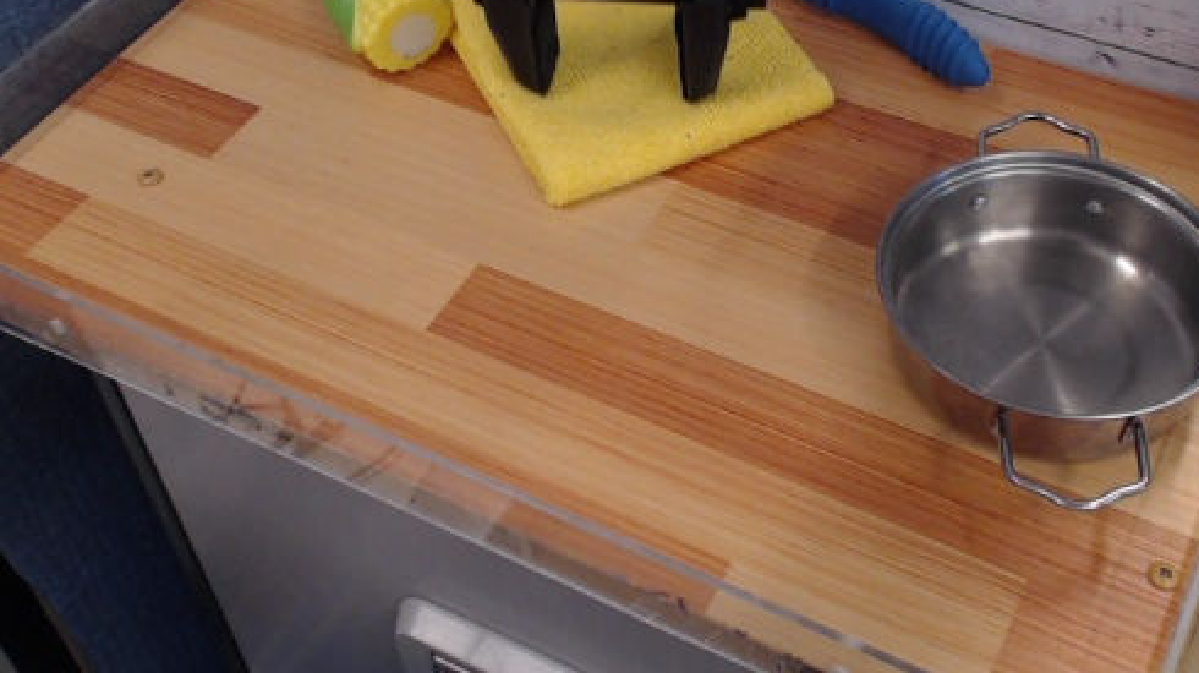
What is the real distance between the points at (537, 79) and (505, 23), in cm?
3.0
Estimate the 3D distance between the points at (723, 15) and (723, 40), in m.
0.01
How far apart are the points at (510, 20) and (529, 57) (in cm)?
1.9
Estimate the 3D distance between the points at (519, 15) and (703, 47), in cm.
6.0
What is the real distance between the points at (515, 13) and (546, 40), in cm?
3.5
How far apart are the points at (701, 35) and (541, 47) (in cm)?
6.1
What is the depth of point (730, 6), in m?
0.47
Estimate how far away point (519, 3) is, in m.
0.48
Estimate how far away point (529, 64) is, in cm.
50.1
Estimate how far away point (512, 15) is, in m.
0.48
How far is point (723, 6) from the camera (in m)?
0.47
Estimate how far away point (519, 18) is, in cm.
48.1
